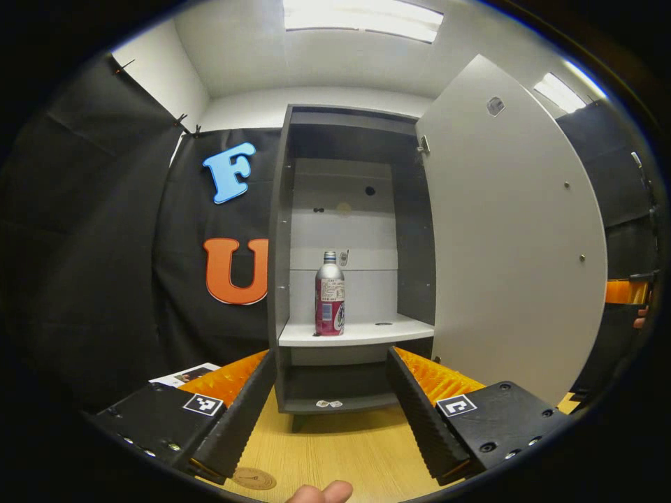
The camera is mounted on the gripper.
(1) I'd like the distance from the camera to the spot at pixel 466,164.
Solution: It's 33 cm away.
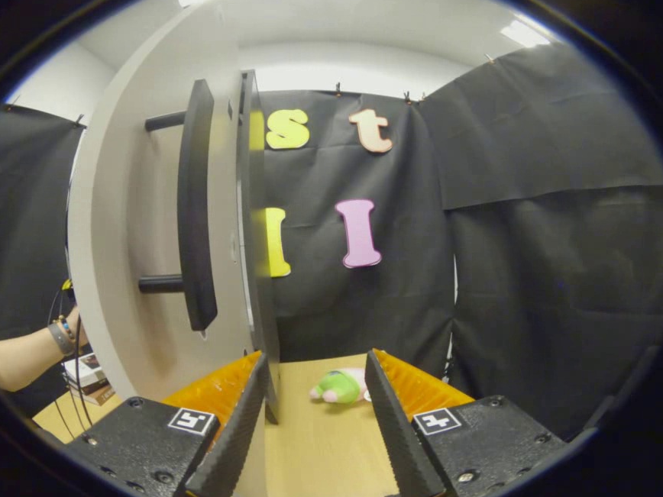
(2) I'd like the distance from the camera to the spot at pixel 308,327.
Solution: It's 95 cm away.
